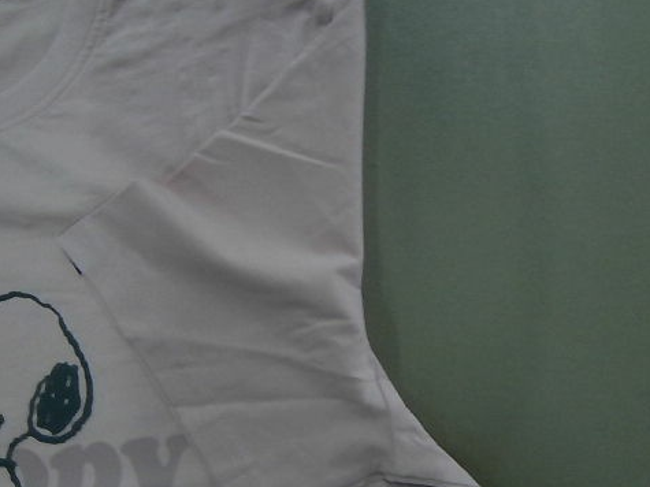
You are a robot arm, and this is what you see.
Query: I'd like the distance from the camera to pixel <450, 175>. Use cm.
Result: 30.2
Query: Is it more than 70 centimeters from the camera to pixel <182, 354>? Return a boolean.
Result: False
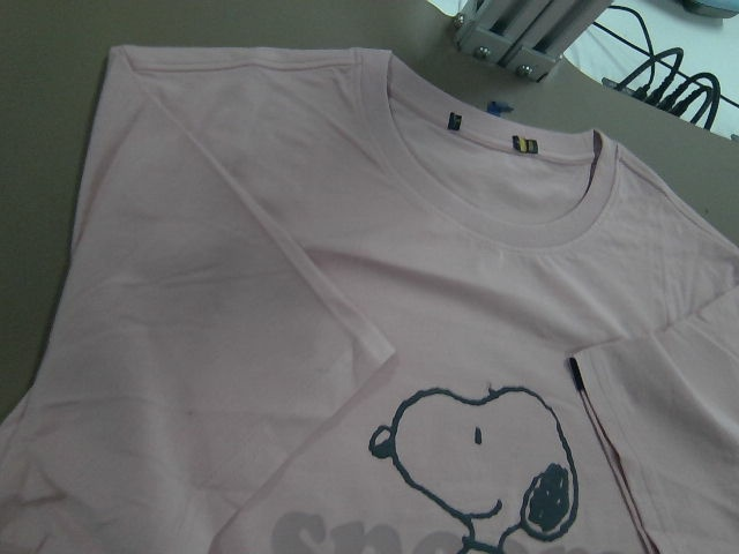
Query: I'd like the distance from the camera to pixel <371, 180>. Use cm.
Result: 30.8
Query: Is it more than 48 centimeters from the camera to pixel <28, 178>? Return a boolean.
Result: False
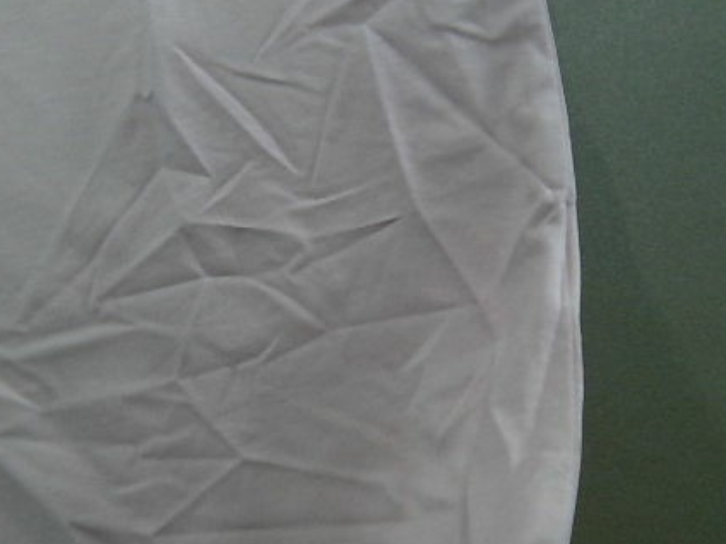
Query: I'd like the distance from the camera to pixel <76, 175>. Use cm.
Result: 23.2
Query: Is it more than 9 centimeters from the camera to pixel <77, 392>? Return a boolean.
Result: True
